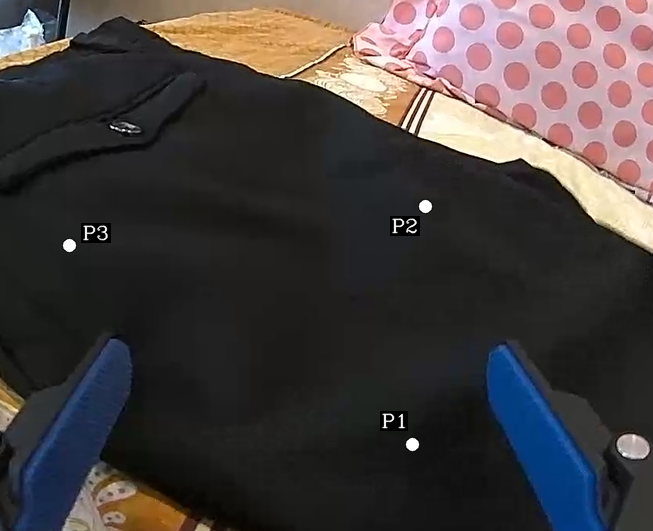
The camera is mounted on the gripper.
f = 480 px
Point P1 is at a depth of twelve centimetres.
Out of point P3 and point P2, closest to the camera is point P3.
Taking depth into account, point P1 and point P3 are eleven centimetres apart.
